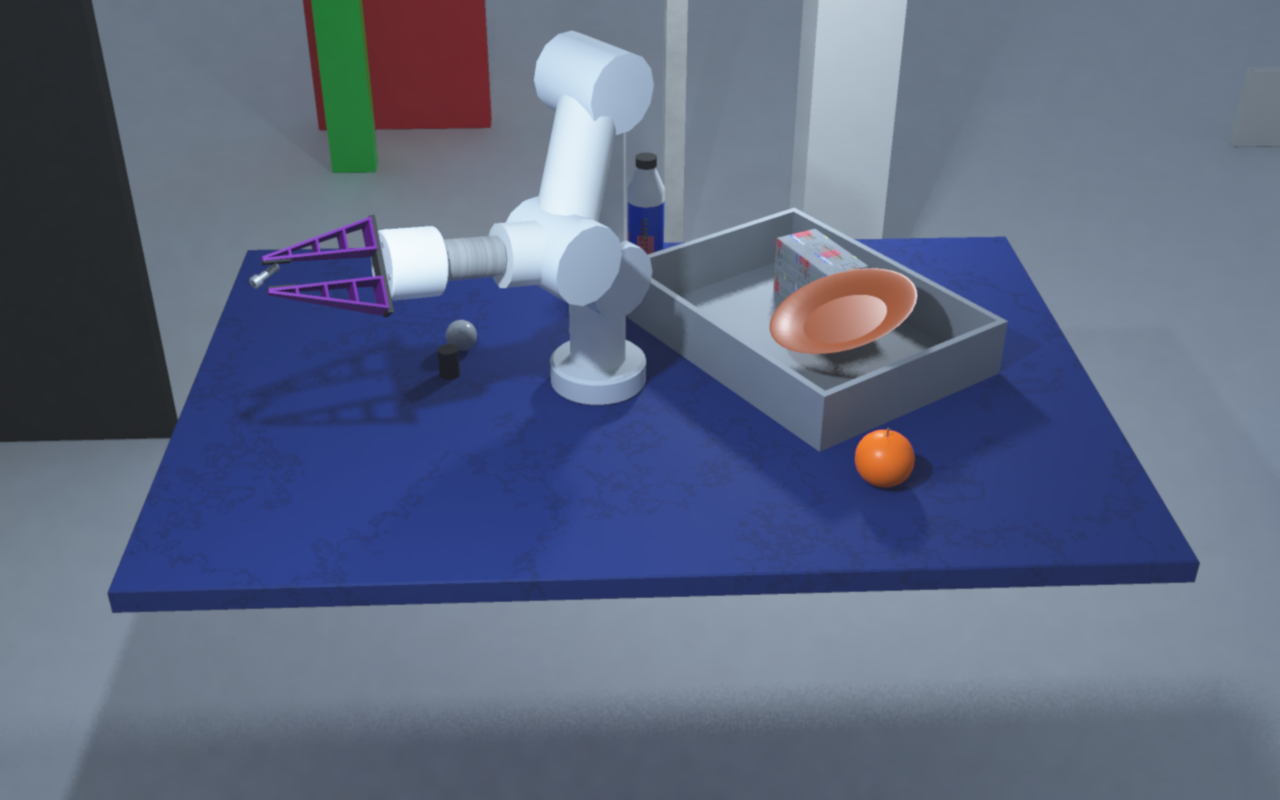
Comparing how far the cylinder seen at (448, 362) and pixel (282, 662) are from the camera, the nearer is the cylinder seen at (448, 362).
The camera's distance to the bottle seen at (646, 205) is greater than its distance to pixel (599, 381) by 0.3 meters.
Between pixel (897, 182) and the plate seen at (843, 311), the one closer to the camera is the plate seen at (843, 311).
